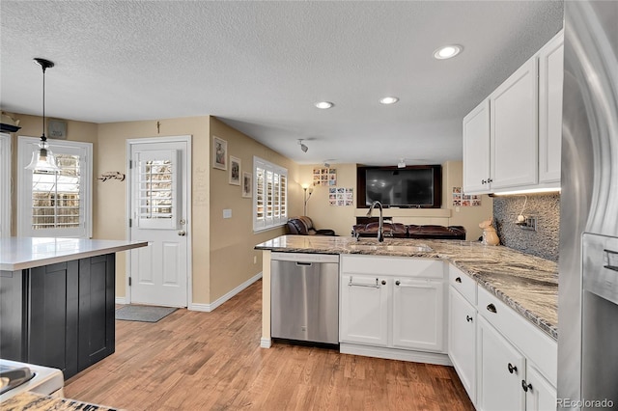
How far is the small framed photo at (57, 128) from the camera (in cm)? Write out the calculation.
Opposite edges: (57, 118), (57, 139)
Physical span ≈ 25.4 cm
Apparent span = 139 − 118 = 21 px
Focal length ≈ 290 px
Depth = focal length × physical span ÷ apparent span = 290 × 25.4 ÷ 21 = 350.8 cm
